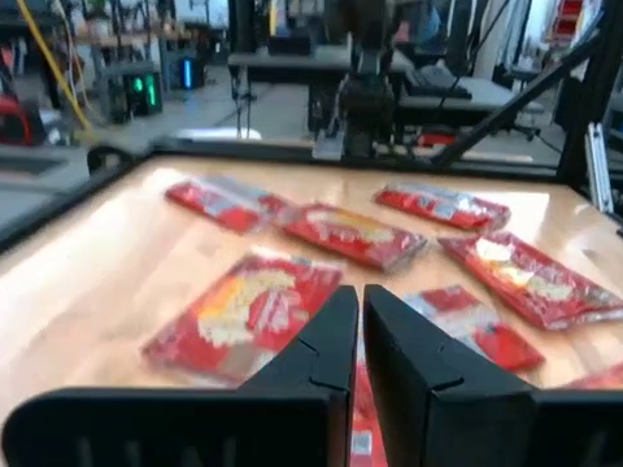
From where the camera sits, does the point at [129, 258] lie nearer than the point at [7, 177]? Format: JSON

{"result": true}

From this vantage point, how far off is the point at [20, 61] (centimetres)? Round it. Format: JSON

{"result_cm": 373}

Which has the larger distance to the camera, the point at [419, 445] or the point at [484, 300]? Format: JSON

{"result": "point at [484, 300]"}

